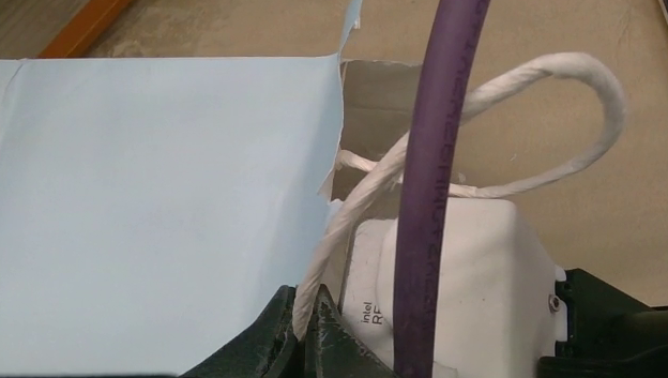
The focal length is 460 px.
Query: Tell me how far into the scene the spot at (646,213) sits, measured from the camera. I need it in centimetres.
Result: 29.3
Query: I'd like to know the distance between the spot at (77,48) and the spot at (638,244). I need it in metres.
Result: 0.413
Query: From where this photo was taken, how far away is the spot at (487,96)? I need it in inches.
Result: 4.0
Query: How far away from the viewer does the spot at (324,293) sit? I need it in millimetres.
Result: 126
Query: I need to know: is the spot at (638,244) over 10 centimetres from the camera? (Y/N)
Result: Y
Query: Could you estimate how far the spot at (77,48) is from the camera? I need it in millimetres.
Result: 347
